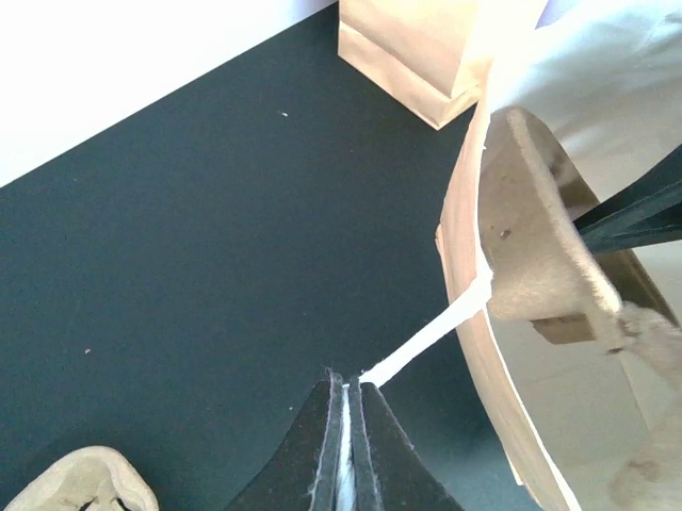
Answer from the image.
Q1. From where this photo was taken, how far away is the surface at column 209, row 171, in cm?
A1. Close to 52.9 cm.

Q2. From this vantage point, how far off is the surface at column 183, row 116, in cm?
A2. 57.0 cm or so.

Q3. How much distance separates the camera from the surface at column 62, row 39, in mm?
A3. 447 mm, roughly.

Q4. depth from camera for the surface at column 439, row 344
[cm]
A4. Somewhere near 43.9 cm.

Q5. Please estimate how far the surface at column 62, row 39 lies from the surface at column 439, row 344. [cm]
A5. Around 52.1 cm, point to point.

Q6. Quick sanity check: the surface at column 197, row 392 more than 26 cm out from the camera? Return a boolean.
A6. true

